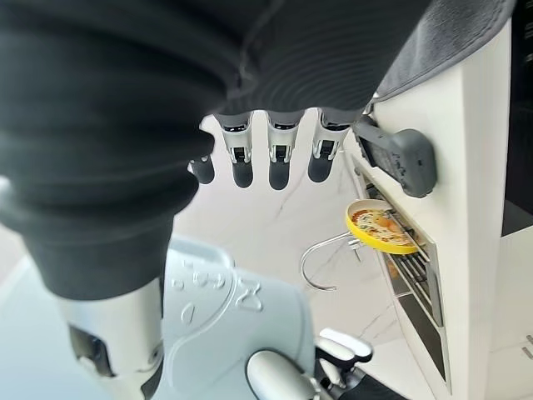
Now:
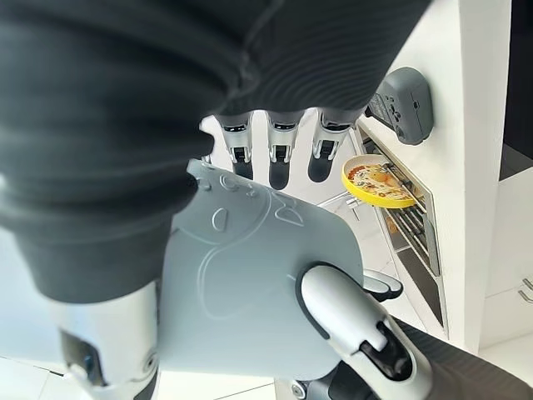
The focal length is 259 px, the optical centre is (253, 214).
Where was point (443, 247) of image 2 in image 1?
[446, 297]
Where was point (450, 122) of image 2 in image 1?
[452, 180]
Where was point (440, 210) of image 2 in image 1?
[442, 260]
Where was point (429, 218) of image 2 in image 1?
[432, 267]
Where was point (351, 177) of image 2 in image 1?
[354, 220]
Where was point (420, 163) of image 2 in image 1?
[423, 214]
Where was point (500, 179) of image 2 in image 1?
[503, 235]
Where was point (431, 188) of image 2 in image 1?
[434, 239]
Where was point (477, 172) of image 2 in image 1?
[479, 228]
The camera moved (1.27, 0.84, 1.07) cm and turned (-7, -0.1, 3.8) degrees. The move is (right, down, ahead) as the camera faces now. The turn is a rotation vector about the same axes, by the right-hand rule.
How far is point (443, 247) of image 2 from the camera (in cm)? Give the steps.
Match in image 1: (446, 297)
Lens distortion: small
With the camera's turn undone = (446, 297) rotated by (7, 0.1, -3.8) degrees = (445, 251)
Shift in y = 251 - 247 = 4 px, too small to triangulate
Depth by eye ≈ 46.2 cm
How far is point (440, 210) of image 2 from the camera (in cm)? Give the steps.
Match in image 1: (442, 260)
Lens distortion: small
With the camera's turn undone = (442, 260) rotated by (7, 0.1, -3.8) degrees = (442, 216)
Shift in y = 216 - 210 = 6 px, too small to triangulate
Depth by eye ≈ 40.1 cm
